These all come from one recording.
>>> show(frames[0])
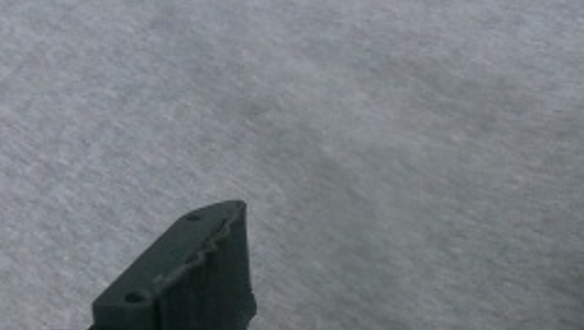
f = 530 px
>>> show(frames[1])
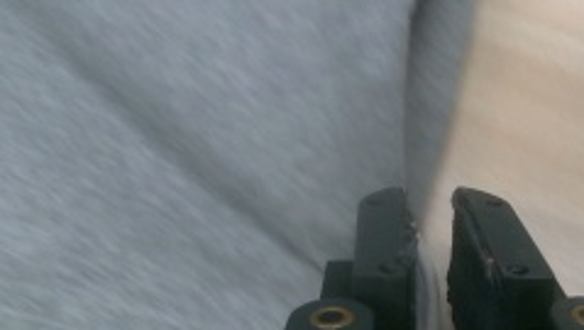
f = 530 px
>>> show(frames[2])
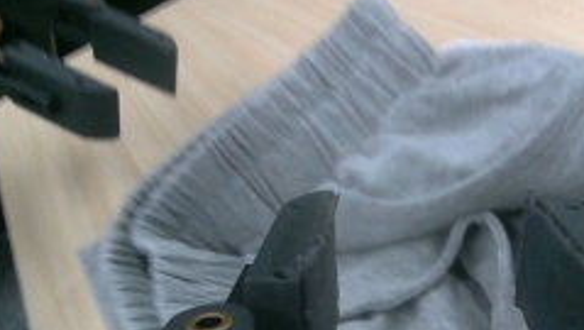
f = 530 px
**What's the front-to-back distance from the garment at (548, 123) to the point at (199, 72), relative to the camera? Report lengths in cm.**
Just about 23.3 cm.

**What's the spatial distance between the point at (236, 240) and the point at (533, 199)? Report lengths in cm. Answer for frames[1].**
Approximately 6.9 cm.

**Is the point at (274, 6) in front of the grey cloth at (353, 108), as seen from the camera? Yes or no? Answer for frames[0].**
No.

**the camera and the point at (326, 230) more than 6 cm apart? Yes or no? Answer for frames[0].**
Yes.

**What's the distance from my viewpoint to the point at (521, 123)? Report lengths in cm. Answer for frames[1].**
12.8 cm, roughly.

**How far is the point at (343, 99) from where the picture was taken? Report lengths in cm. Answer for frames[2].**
About 24.4 cm.

